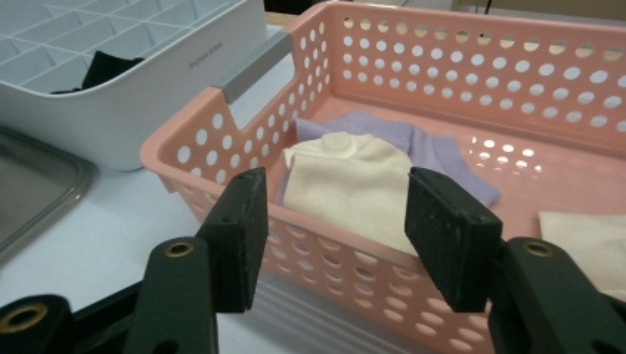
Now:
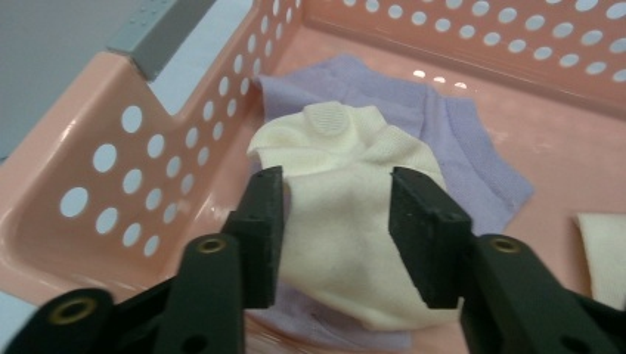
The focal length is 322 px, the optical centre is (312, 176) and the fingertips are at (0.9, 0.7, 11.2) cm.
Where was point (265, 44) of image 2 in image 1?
[301, 102]
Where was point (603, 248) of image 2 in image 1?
[559, 237]
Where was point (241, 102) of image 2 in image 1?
[282, 136]
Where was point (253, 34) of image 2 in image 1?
[292, 93]
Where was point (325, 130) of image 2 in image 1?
[334, 146]
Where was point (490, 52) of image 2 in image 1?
[468, 107]
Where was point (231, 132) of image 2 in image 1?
[274, 154]
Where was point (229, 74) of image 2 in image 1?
[275, 114]
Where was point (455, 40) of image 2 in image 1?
[439, 99]
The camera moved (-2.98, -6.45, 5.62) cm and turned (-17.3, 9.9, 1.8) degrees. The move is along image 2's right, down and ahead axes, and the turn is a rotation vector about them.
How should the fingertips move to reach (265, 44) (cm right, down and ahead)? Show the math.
Match in image 1: (301, 102)
Lens distortion: small
With the camera's turn undone = (301, 102) rotated by (17.3, -9.9, -1.8) degrees = (234, -14)
Parallax in y = -14 − 44 = -58 px
Pixels from centre = -14 − 176 = -190 px
Depth = (focal length × move down − pixels from centre × move ahead) / parallax = (322 × (-6.45) − (-190) × 5.62) / (-58) = (-2076.9 − (-1067.8)) / (-58) = -1009.1 / (-58) = 17.4 cm
Right of the camera = (x − centre x) × depth / focal length = (265 − 312) × 17.4 / 322 = -2.5 cm
Down from the camera = (y − centre y) × depth / focal length = (44 − 176) × 17.4 / 322 = -7.1 cm
Offset = (right, down, depth) − fingertips = (-2.5, -7.1, 17.4) − (0.9, 0.7, 11.2) = (-3.4, -7.8, 6.2) cm
Between the fingers? no
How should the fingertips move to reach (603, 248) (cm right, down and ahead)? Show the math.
Match in image 1: (559, 237)
Lens distortion: small
With the camera's turn undone = (559, 237) rotated by (17.3, -9.9, -1.8) degrees = (479, 131)
Parallax in x = 479 − 603 = -124 px
Pixels from centre = 479 − 312 = 167 px
Depth = (focal length × move right − pixels from centre × move ahead) / parallax = (322 × (-2.98) − 167 × 5.62) / (-124) = (-959.56 − 938.54) / (-124) = -1898.1 / (-124) = 15.3 cm
Right of the camera ≈ 14.0 cm
Down from the camera ≈ 3.5 cm
Offset = (right, down, depth) − fingertips = (14.0, 3.5, 15.3) − (0.9, 0.7, 11.2) = (13.1, 2.8, 4.1) cm
Between the fingers? no
